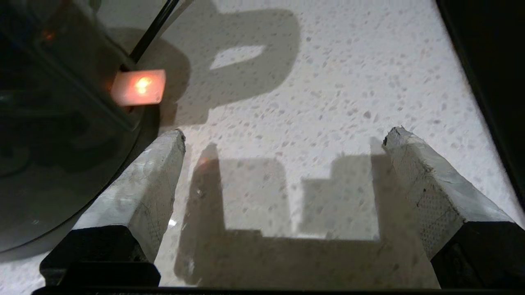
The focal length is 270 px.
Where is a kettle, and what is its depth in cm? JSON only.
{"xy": [49, 123], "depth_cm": 10.2}
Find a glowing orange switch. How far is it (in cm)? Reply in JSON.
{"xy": [140, 87], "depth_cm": 12.6}
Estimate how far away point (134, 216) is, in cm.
7.9
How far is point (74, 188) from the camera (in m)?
0.127
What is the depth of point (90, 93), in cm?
11.1
